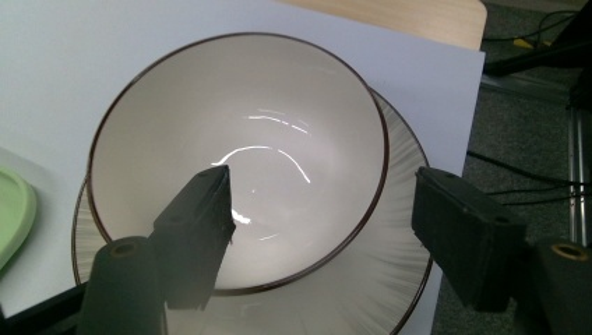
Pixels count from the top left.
1. What depth does the camera see the plate at (x=390, y=278) at? (Unit: cm) Reply in plain English.
The distance between the lens and the plate at (x=390, y=278) is 14.6 centimeters.
2. In terms of distance from the camera, does the point at (x=550, y=172) exceed the point at (x=293, y=77)? (yes/no)
Yes.
3. Tell me the distance from the camera to the bowl at (x=279, y=126). (Unit: cm) Reply in plain English.
Looking through the camera, the bowl at (x=279, y=126) is about 19.8 centimeters away.
4. Tell me the distance from the viewpoint to the point at (x=327, y=204). (Unit: cm) Reply in plain English.
In camera coordinates, the point at (x=327, y=204) has a depth of 17.7 centimeters.
5. Tell me whether the point at (x=43, y=23) is closer to the camera than the point at (x=200, y=207). (yes/no)
No.
6. Give me the range from the camera to the point at (x=331, y=169). (Unit: cm) Reply in plain English.
Relative to the camera, the point at (x=331, y=169) sits at a depth of 18.5 centimeters.
7. If I'm looking through this camera, how far away is the point at (x=514, y=84)? (Unit: cm) Reply in plain English.
Measured from the camera, the point at (x=514, y=84) is 102.7 centimeters away.
